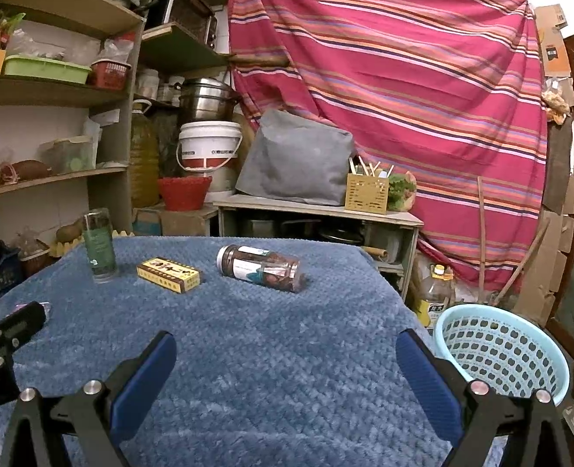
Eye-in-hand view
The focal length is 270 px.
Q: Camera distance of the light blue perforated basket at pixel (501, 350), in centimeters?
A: About 33.4 centimeters.
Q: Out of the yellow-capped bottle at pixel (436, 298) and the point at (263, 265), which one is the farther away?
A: My answer is the yellow-capped bottle at pixel (436, 298).
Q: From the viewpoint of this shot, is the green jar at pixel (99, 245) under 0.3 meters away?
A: no
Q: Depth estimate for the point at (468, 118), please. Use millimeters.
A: Roughly 1076 millimeters from the viewpoint.
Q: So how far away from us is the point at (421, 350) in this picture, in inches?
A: I'd estimate 3.3 inches.
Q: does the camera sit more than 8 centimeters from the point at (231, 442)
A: yes
